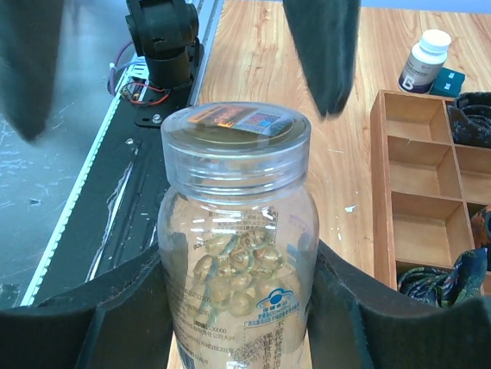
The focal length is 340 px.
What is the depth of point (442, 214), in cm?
40.0
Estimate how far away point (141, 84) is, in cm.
53.3
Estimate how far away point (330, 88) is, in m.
0.091
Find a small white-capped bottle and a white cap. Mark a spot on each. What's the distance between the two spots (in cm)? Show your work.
Small white-capped bottle: pixel (427, 59), depth: about 48.1 cm
White cap: pixel (435, 41), depth: about 46.8 cm
Offset across the image: about 2.0 cm
Depth offset = 48.1 - 46.8 = 1.3 cm
Total distance = sqrt(offset across the image^2 + depth offset^2) = sqrt(2.0^2 + 1.3^2) = 2.4 cm
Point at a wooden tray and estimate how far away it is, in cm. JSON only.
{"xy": [433, 182], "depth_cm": 44.1}
